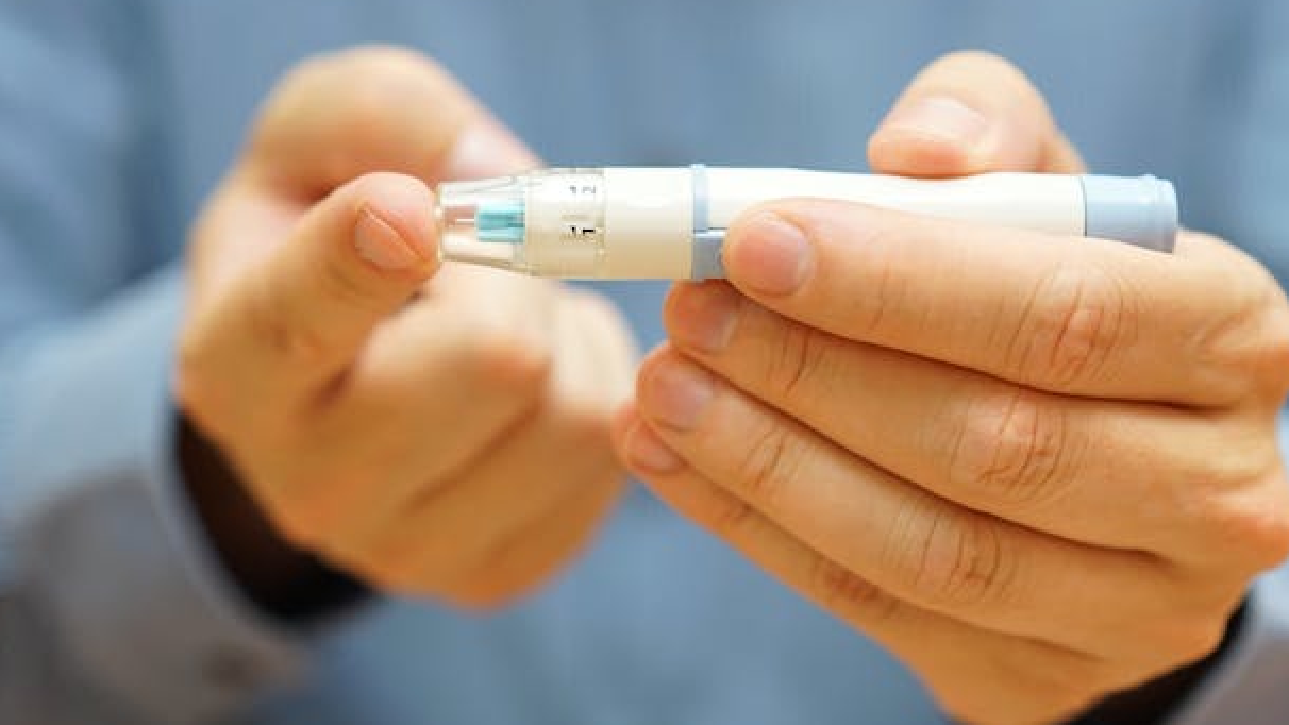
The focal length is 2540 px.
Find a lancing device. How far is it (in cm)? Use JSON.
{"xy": [711, 198], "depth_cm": 35.3}
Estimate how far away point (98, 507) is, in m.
0.50
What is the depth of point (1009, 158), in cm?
37.3
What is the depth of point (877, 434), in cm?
36.0
